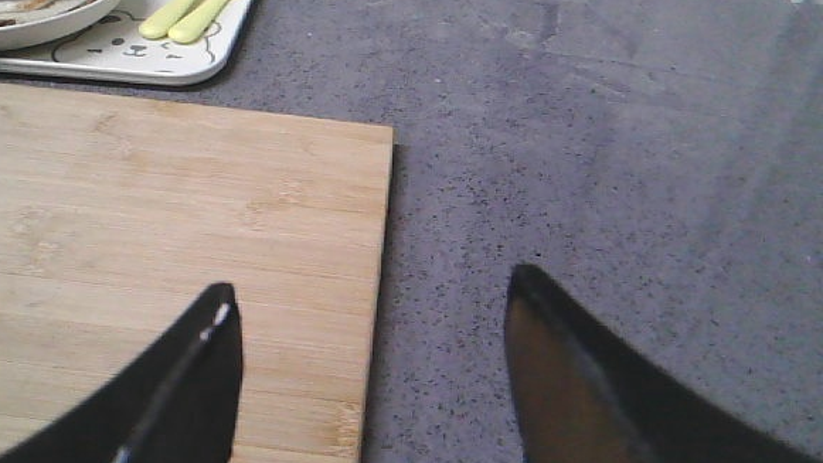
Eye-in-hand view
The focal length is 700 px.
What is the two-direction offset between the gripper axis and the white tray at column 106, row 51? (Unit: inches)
7.7 in to the left, then 2.0 in down

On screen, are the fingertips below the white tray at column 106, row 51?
yes

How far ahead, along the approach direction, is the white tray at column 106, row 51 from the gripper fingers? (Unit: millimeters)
402 mm

